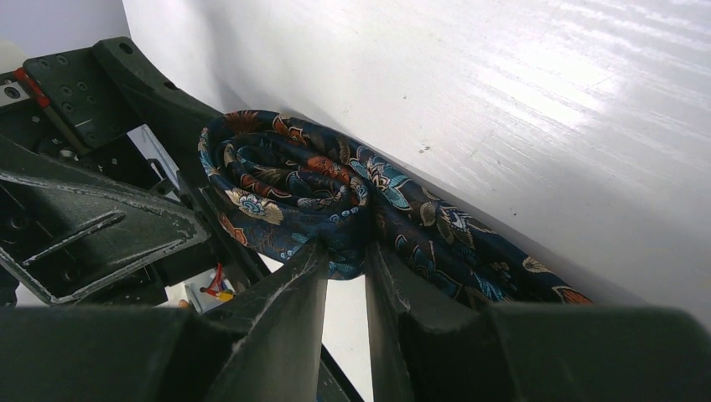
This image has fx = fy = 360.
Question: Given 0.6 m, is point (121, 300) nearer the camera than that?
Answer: Yes

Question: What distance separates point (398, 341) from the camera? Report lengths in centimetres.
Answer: Roughly 6.4 cm

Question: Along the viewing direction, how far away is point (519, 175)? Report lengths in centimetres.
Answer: Roughly 10.2 cm

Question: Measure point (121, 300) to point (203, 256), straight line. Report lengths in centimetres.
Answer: Roughly 8.4 cm

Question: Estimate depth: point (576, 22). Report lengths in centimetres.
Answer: Roughly 7.9 cm

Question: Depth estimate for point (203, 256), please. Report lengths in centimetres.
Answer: Roughly 38.6 cm

